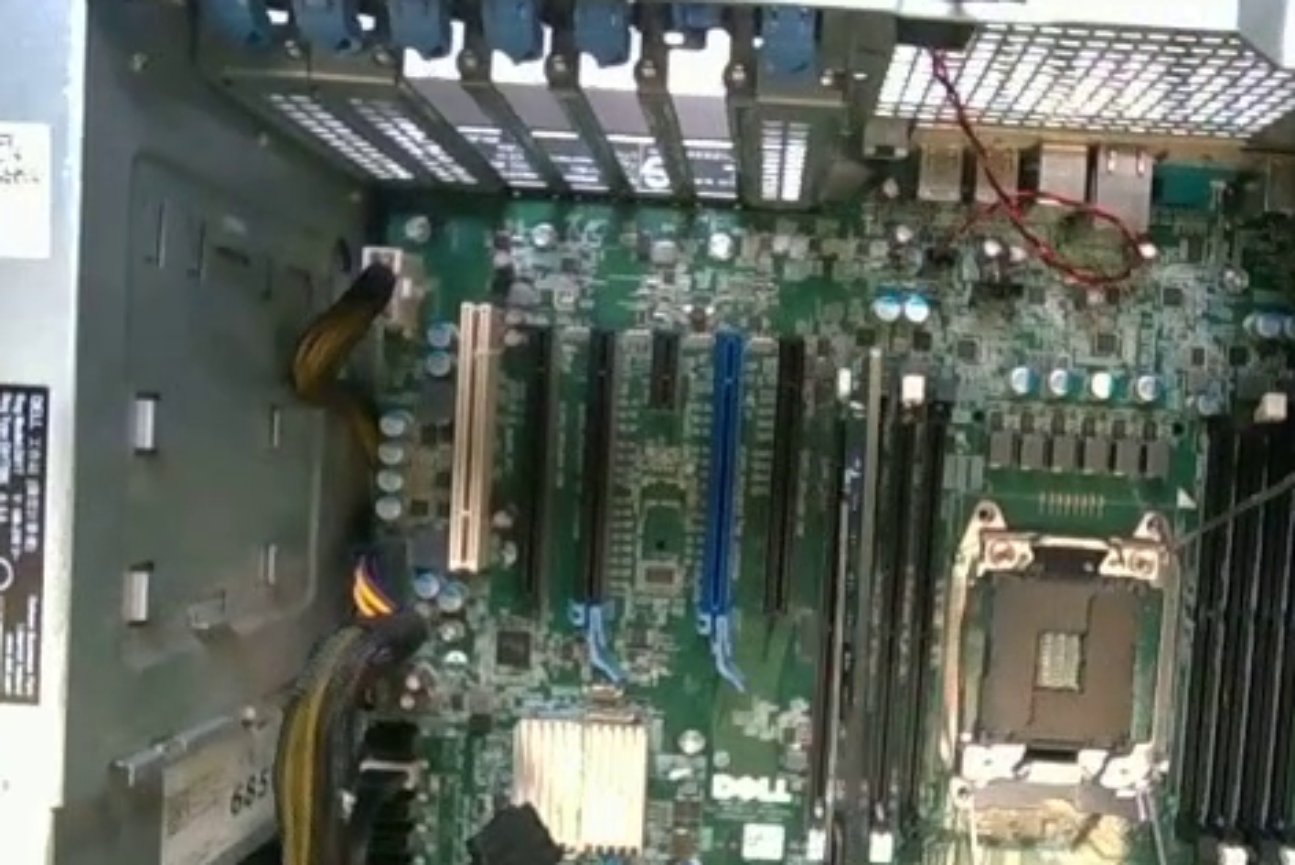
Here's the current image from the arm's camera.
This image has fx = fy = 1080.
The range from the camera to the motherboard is 36.8 centimetres.
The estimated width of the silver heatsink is 4.3 centimetres.
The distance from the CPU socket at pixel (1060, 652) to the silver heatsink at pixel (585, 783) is 16.4 centimetres.
